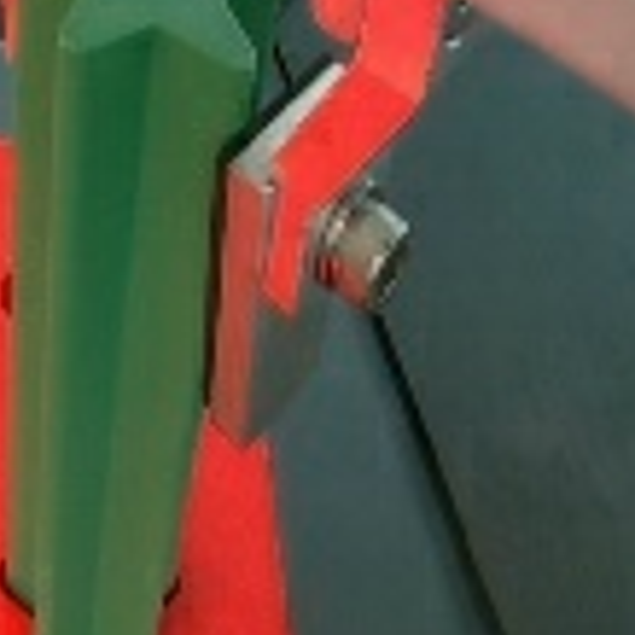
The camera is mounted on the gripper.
how far apart the surface at <200, 463> and the surface at <626, 474>
I need it in millimetres.

118

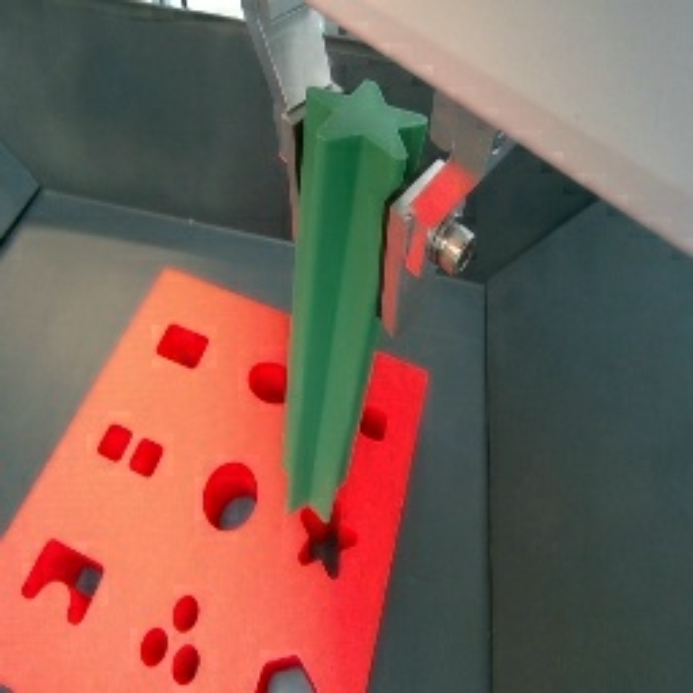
how far apart the surface at <369, 415> and the surface at <296, 74>
I need it in millimetres.

213

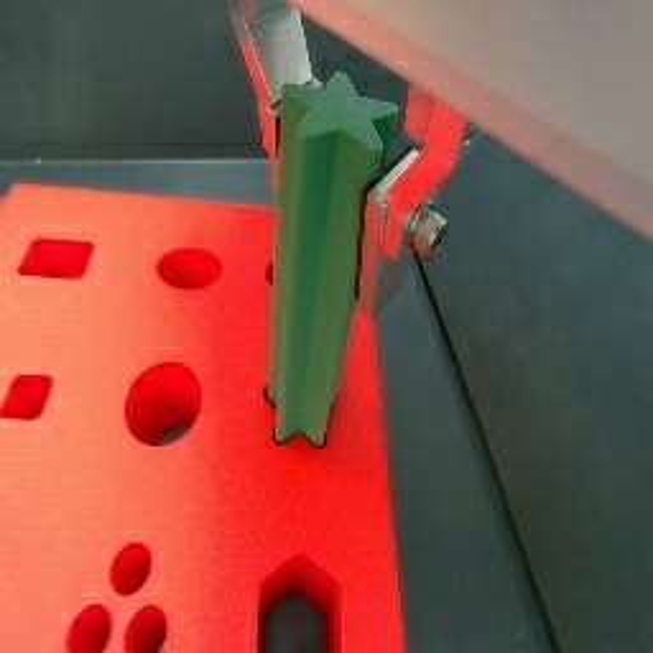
how far apart the surface at <36, 554> and the surface at <220, 179>
I need it in millimetres.

265

